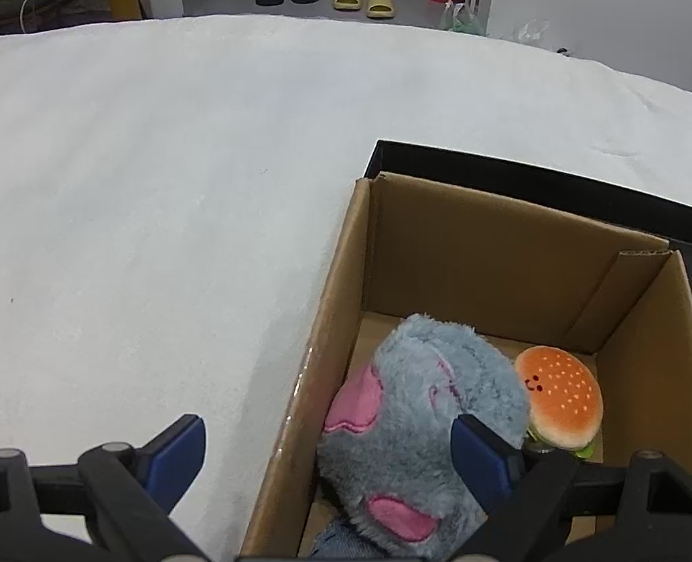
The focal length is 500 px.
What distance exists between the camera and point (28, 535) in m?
0.056

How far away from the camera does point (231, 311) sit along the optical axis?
0.976ft

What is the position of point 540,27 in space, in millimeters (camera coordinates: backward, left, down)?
(-1317, -600, -784)

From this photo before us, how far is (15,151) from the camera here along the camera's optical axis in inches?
16.51

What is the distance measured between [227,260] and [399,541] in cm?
21.8

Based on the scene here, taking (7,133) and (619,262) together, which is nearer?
(619,262)

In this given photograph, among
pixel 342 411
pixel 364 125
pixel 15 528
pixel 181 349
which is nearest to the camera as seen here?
pixel 15 528

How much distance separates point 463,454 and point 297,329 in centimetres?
17.8

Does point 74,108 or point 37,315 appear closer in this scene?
point 37,315

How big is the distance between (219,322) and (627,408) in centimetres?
23.1

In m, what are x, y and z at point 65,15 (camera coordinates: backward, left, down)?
(-1.097, 0.774, -0.758)

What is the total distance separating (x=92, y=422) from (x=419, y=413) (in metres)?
0.187

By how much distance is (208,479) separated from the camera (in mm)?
229

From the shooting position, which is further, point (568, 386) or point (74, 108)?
point (74, 108)

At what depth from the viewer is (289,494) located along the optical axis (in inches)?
5.84

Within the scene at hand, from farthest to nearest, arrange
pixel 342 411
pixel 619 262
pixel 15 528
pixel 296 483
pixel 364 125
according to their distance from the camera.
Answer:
pixel 364 125, pixel 619 262, pixel 342 411, pixel 296 483, pixel 15 528

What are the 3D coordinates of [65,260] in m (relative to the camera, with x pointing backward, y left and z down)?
(-0.324, 0.203, -0.017)

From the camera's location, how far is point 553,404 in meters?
0.206

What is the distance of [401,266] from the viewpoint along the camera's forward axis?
24.9cm

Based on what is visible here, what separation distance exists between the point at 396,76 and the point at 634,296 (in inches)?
14.51

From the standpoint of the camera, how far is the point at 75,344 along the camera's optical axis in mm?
277

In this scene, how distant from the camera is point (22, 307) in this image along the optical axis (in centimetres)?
29.5

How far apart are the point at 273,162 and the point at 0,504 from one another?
1.154 feet
